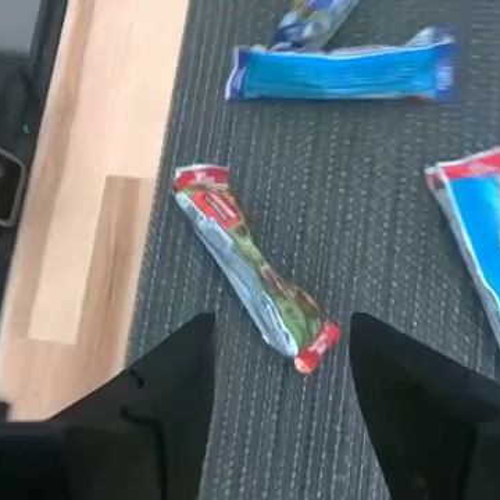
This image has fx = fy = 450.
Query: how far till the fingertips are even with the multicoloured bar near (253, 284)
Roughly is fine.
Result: 13 cm.
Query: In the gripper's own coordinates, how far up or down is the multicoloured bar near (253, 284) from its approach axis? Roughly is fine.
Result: Down 5 cm.
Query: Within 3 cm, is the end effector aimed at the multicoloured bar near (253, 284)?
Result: No.
